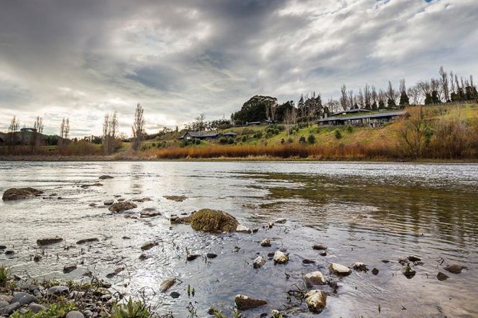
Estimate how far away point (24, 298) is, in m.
4.523
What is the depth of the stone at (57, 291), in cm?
498.6
